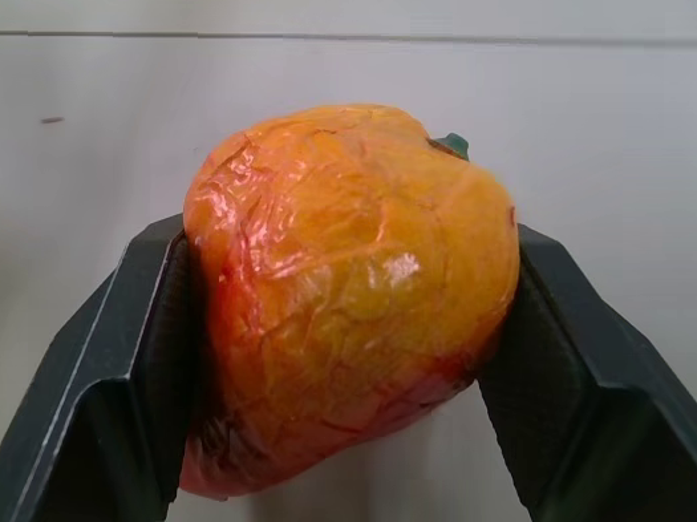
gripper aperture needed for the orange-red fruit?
approx. 0.041 m
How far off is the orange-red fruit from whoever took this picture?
approx. 0.063 m
